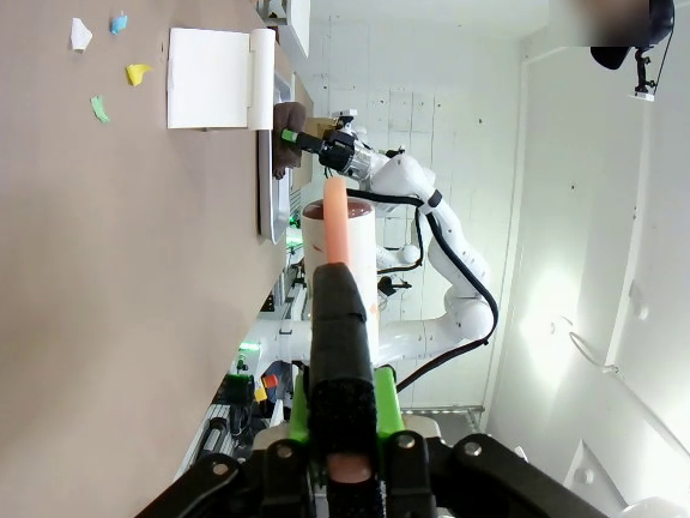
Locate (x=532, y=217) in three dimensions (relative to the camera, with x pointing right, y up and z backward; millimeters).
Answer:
(1687, 390, -3650)

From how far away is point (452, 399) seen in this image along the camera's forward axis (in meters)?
4.441

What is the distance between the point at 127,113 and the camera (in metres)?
0.300

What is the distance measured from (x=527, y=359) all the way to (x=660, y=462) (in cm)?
193.8

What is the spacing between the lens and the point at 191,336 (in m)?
0.468

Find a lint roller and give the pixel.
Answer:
(338, 235)

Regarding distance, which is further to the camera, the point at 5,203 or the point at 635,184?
the point at 635,184

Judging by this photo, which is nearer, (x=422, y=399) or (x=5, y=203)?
(x=5, y=203)

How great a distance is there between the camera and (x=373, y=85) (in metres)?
4.110

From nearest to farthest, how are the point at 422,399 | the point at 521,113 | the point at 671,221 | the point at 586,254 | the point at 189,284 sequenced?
the point at 189,284 < the point at 671,221 < the point at 586,254 < the point at 521,113 < the point at 422,399

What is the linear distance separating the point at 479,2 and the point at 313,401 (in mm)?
4035

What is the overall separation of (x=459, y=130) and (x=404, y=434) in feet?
14.216

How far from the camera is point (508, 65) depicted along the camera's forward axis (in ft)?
12.742

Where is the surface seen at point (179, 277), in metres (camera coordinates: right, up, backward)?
(-0.175, -0.018, -0.433)

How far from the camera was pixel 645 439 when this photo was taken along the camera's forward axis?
5.798 feet

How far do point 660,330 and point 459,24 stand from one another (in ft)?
11.007

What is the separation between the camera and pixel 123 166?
0.304 metres

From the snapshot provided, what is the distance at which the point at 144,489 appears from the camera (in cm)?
31.9
